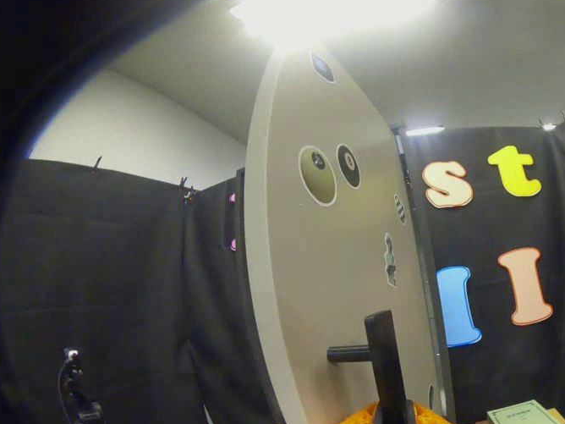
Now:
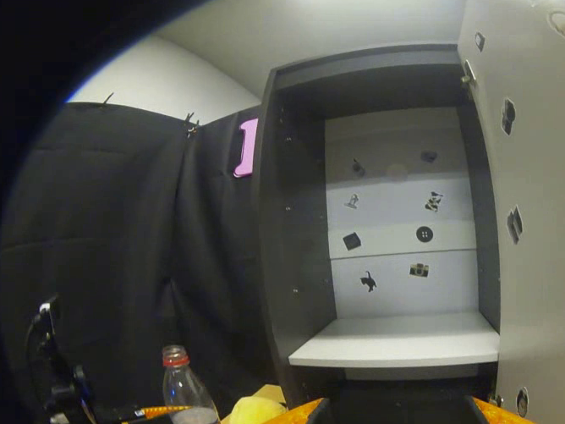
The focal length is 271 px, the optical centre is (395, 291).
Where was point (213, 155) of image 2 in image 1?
[211, 225]
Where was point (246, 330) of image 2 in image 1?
[256, 383]
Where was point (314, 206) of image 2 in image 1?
hidden
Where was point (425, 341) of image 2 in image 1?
hidden
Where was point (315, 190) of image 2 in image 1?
hidden
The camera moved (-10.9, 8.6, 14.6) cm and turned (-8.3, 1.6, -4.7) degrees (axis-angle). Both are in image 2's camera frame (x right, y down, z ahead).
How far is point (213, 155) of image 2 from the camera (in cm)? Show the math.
In image 1: (211, 225)
Lens distortion: too large to triangulate
Depth by eye ≈ 82.8 cm
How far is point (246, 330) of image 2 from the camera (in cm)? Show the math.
In image 1: (256, 383)
Lens distortion: too large to triangulate
Depth by eye ≈ 88.9 cm
